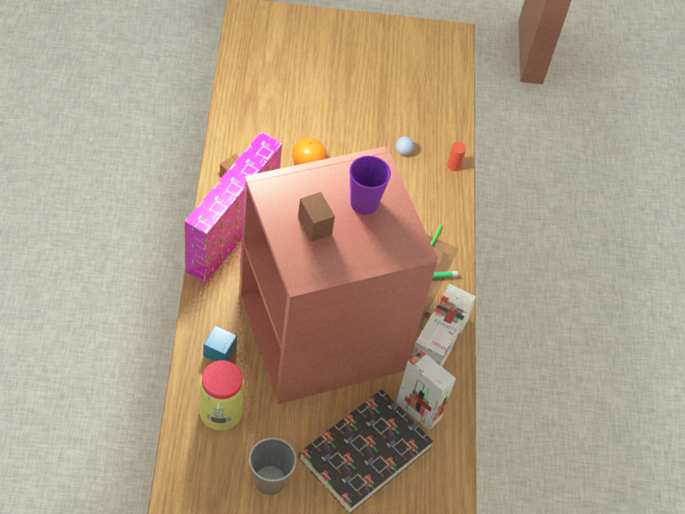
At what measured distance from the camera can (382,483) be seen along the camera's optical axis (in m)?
2.417

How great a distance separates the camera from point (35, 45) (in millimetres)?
3872

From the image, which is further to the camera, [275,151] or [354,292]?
[275,151]

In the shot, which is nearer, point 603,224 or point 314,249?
point 314,249

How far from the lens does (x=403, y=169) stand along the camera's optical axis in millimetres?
2878

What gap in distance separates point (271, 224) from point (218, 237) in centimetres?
34.4

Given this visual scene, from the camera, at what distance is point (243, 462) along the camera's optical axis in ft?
7.989

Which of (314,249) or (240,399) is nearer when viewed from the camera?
(314,249)

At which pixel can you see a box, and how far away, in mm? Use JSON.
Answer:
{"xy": [225, 210], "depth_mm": 2538}

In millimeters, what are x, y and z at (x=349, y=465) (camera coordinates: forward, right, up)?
(2422, 14, -401)

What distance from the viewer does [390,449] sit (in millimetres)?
2449

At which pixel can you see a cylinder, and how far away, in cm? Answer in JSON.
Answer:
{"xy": [457, 156], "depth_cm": 284.5}

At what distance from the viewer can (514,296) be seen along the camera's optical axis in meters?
3.523

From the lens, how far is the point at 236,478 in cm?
241.5

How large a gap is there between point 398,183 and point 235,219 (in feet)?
1.423

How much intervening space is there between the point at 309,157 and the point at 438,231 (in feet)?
1.087

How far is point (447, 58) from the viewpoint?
308.4 centimetres

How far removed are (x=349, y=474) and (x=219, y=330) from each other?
0.396 meters

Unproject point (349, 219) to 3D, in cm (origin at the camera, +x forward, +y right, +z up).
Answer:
(228.3, 1.4, 6.8)
